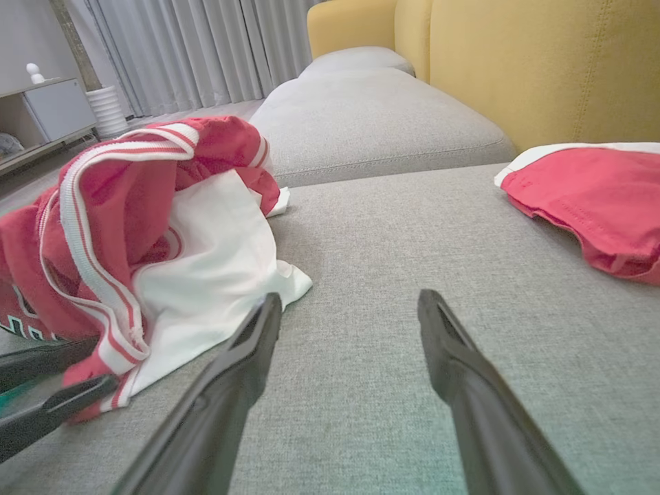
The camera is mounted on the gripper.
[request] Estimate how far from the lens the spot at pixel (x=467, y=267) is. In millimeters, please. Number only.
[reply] 215
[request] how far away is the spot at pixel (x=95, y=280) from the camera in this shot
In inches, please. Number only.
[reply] 7.2
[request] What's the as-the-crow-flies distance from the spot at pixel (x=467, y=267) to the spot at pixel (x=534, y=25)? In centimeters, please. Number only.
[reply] 54.8
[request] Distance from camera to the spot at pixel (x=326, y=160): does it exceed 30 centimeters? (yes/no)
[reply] yes
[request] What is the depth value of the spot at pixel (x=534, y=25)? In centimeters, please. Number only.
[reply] 54.3
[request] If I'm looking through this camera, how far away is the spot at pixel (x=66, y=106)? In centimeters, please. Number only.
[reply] 245.3
